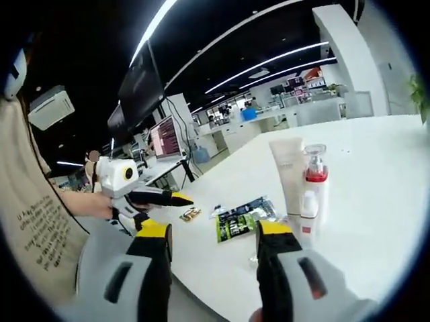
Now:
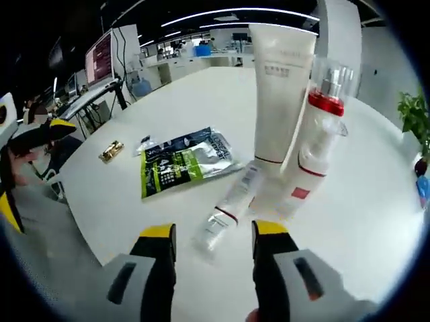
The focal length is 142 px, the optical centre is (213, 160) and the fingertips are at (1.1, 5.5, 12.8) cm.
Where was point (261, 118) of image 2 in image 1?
[285, 192]
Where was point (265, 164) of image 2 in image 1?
[293, 217]
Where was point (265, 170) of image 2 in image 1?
[293, 220]
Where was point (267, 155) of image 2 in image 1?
[293, 212]
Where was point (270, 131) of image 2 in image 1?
[291, 198]
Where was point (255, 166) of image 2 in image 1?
[287, 219]
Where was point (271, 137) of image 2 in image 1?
[292, 201]
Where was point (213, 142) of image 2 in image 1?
[264, 207]
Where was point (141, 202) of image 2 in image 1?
[217, 246]
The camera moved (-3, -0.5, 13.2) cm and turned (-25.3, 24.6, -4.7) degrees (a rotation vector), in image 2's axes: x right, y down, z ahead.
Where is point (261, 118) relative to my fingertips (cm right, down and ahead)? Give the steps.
Same point in image 1: (285, 192)
Lens distortion: too large to triangulate
Estimated depth: about 13.7 cm
Right of the camera: about 4.9 cm
Down from the camera: about -4.4 cm
From the fingertips = (right, down, depth) - fingertips = (4.9, -4.4, 13.7) - (1.1, 5.5, 12.8) = (3.8, -9.9, 0.9) cm
If I closed now, would that point be between the fingertips? no
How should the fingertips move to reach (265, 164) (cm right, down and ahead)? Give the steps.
Same point in image 1: (293, 217)
Lens distortion: too large to triangulate
Estimated depth: about 17.1 cm
Right of the camera: about 6.5 cm
Down from the camera: about 0.5 cm
From the fingertips = (right, down, depth) - fingertips = (6.5, 0.5, 17.1) - (1.1, 5.5, 12.8) = (5.4, -5.0, 4.3) cm
If I closed now, would that point be between the fingertips? no
